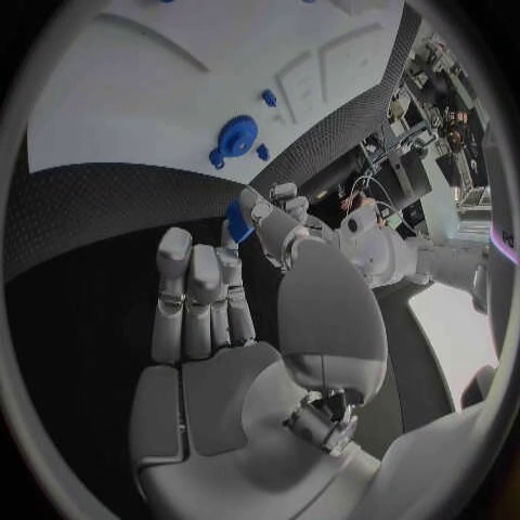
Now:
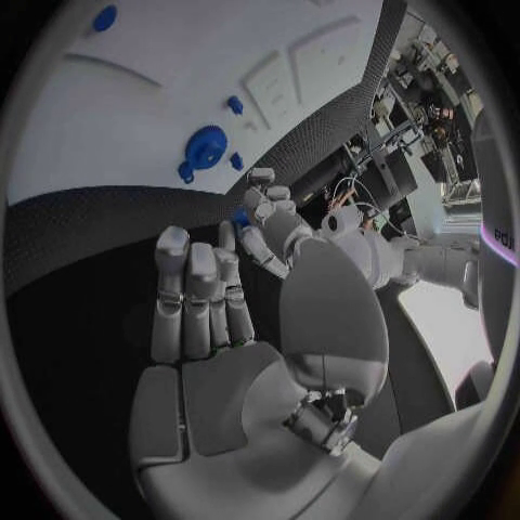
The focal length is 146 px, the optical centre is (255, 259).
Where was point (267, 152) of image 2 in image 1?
[290, 145]
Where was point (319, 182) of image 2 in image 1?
[334, 180]
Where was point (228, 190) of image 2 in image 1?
[251, 179]
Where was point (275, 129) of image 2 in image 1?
[300, 124]
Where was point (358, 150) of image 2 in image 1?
[373, 148]
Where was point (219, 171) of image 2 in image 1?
[247, 160]
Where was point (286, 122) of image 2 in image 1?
[310, 118]
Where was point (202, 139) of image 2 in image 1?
[235, 127]
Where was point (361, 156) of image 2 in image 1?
[376, 155]
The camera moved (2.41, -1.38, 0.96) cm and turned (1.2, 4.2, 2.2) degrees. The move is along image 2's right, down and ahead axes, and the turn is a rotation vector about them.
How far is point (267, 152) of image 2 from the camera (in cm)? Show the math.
Match in image 1: (290, 145)
Lens distortion: too large to triangulate
Depth by eye ≈ 29.1 cm
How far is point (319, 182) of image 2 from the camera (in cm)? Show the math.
Match in image 1: (334, 180)
Lens distortion: too large to triangulate
Depth by eye ≈ 130.2 cm
